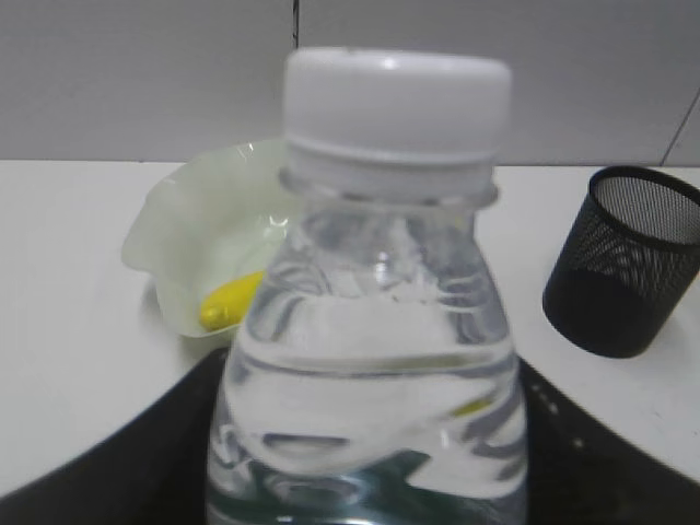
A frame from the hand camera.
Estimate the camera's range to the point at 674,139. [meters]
0.564 meters from the camera.
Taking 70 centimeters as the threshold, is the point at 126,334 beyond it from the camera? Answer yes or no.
no
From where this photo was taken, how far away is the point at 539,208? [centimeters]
The depth is 48.2 centimeters.
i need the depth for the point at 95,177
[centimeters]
I'd say 45.3 centimeters.
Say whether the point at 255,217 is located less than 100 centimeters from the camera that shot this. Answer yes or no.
yes
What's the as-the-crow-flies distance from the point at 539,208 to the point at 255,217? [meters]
Best guess: 0.251 meters.
